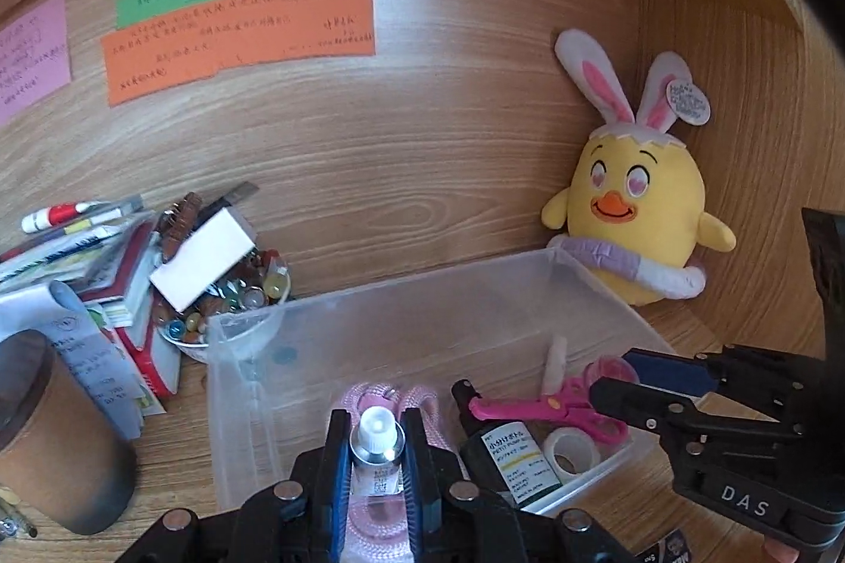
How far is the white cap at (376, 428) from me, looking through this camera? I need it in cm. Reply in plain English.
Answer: It's roughly 10.0 centimeters from the lens.
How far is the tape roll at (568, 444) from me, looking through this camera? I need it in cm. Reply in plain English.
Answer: It's roughly 18.6 centimeters from the lens.
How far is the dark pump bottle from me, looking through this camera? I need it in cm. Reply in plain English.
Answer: It's roughly 16.7 centimeters from the lens.
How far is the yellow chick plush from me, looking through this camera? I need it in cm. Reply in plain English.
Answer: It's roughly 24.5 centimeters from the lens.
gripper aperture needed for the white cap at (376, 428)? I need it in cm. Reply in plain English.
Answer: 1.1 centimeters wide.
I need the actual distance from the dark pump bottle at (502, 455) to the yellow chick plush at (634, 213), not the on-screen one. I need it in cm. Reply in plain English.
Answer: 23.8 centimeters or so.
